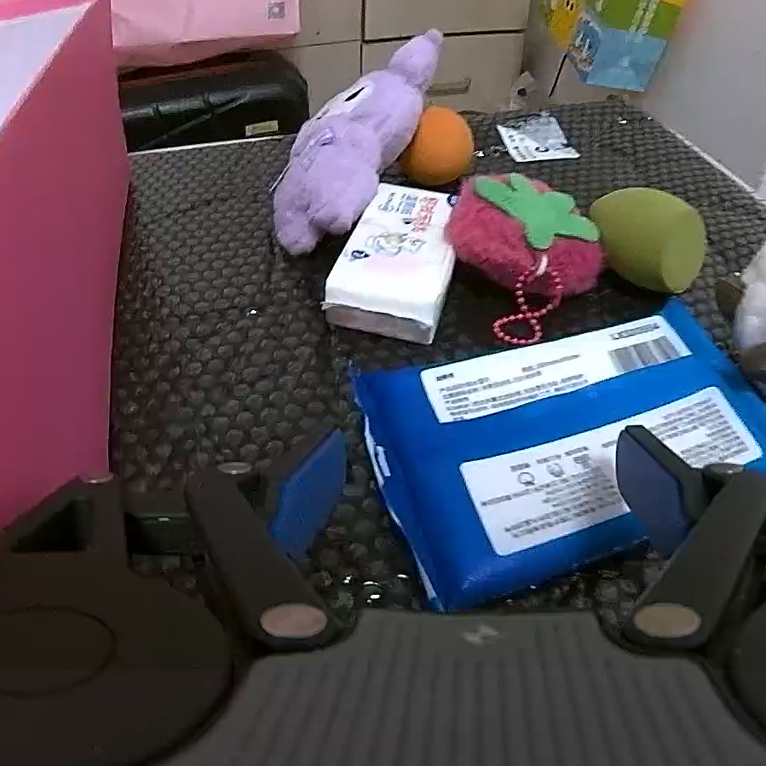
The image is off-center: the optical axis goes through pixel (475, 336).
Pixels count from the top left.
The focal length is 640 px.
What is the position of the orange ball expressed in the camera frame? Axes: x right, y down, z forward. Answer in cm.
-1.9, -6.5, 30.9

xyz of the blue wipes pack relative to the camera, in cm, axes x right, y down, z forward.
0.5, 4.7, 17.7

position of the smooth olive egg-shaped sponge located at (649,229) wrt camera, x right, y down, z forward, units cm?
7.0, -2.4, 24.9

